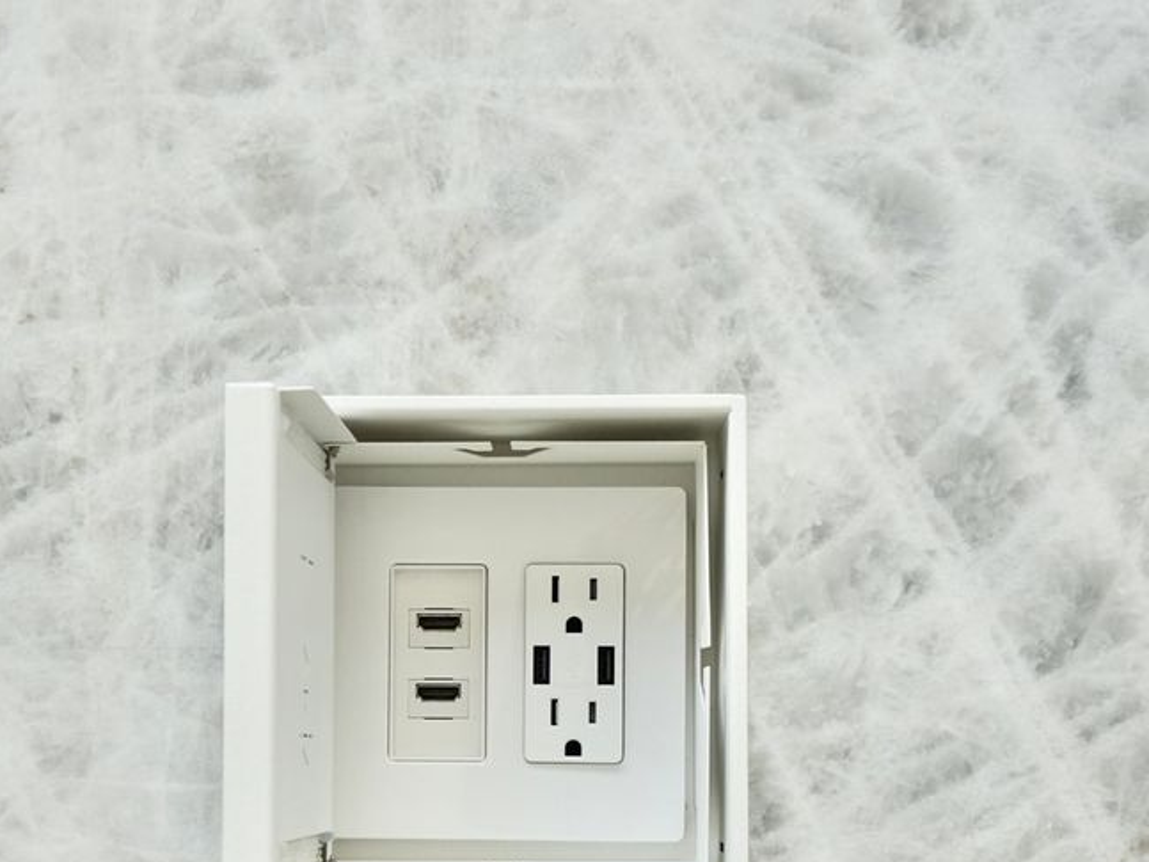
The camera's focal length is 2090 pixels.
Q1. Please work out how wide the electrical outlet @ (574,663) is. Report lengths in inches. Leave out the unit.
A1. 1.3

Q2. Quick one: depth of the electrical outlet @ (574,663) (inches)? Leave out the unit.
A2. 27.9

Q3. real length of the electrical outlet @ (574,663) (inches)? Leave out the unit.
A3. 2.6

